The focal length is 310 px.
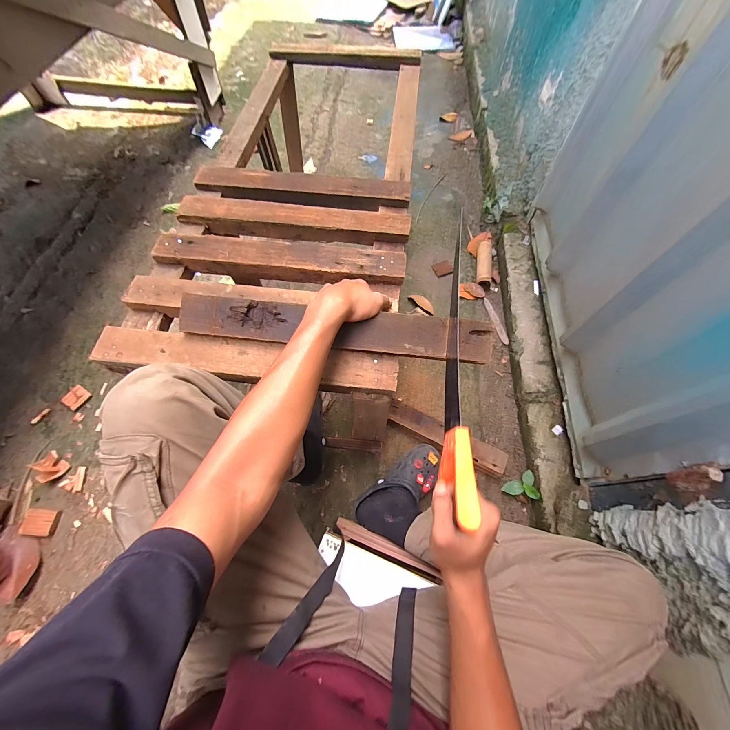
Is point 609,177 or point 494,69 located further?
point 494,69

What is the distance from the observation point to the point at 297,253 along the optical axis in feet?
1.824

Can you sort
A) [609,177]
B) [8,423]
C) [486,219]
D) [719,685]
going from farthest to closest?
[486,219], [8,423], [609,177], [719,685]

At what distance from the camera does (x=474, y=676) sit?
30.9 centimetres

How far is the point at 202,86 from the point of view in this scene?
4.466 feet

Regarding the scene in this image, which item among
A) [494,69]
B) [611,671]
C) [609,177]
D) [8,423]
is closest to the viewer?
[611,671]

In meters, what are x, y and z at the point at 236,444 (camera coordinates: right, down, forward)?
(-0.120, 0.074, 0.289)

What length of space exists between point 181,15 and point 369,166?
876 mm

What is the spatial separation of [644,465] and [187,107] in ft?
7.681

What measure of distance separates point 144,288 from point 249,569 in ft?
1.532

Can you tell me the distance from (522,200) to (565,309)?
1.715 ft

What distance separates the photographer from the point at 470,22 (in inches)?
72.45

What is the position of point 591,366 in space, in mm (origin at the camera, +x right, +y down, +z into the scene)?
(512, 3, 699)

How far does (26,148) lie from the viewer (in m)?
1.421

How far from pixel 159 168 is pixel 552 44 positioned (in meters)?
1.548

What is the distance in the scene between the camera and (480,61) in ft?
5.326

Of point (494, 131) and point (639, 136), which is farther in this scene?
point (494, 131)

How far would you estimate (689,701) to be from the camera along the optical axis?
0.465 meters

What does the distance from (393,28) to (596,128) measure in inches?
80.66

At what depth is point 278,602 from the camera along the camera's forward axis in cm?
36.9

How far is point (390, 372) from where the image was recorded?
17.82 inches

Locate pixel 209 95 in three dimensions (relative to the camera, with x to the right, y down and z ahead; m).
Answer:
(-0.701, -1.213, 1.392)

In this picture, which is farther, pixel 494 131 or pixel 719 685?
pixel 494 131
